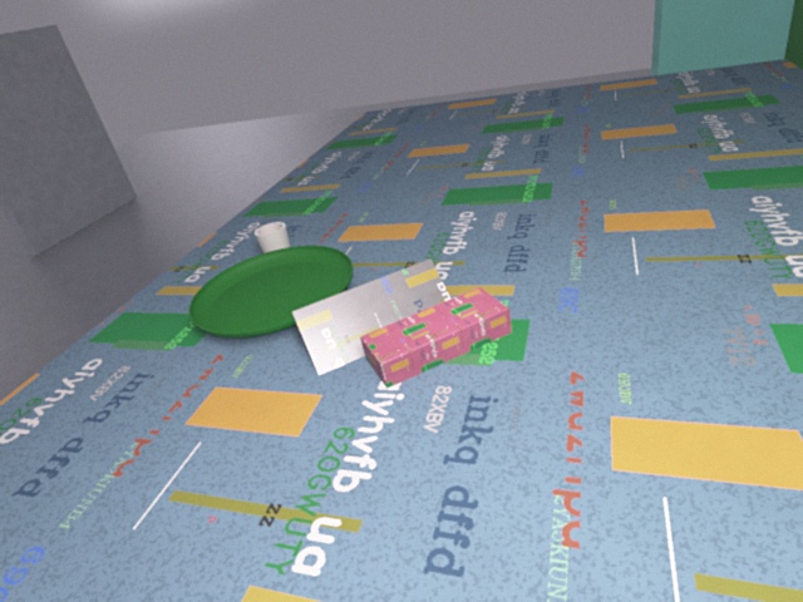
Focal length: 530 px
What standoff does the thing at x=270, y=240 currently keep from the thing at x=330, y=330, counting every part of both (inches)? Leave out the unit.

9.6

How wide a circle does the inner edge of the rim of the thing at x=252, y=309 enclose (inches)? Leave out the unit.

8.0

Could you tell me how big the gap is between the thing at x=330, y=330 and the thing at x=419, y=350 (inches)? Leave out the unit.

0.3

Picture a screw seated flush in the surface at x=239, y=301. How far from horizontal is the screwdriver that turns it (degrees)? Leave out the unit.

90

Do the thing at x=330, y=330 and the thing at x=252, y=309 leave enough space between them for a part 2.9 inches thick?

No

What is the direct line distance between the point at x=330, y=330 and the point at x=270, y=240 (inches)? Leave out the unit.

10.6

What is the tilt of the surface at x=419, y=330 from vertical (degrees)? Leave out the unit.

90

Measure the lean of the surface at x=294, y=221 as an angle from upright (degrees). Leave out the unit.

90

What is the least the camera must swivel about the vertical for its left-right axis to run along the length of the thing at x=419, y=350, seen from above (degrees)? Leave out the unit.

25

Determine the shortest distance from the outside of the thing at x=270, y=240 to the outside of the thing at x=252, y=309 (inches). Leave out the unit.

0.3

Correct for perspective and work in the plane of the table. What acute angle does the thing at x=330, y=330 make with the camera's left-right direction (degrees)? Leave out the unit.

25

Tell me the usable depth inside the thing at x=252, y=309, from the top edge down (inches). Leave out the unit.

0.6

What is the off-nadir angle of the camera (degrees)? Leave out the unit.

59

